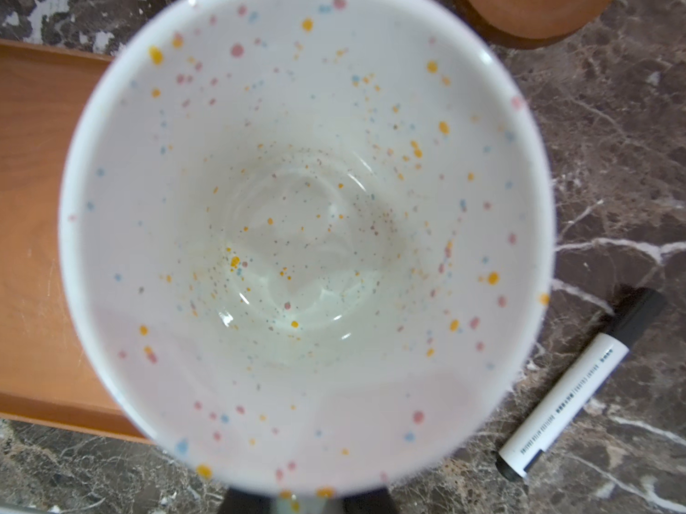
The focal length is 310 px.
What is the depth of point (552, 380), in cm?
20.8
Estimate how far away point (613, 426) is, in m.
0.208
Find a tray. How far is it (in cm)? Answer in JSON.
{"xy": [4, 363], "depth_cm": 21.0}
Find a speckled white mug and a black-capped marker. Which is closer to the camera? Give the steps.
Speckled white mug: pixel (307, 229), depth ~ 13.9 cm
Black-capped marker: pixel (644, 302), depth ~ 19.3 cm
Depths: 13.9 < 19.3
Answer: speckled white mug
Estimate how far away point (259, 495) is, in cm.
6.1
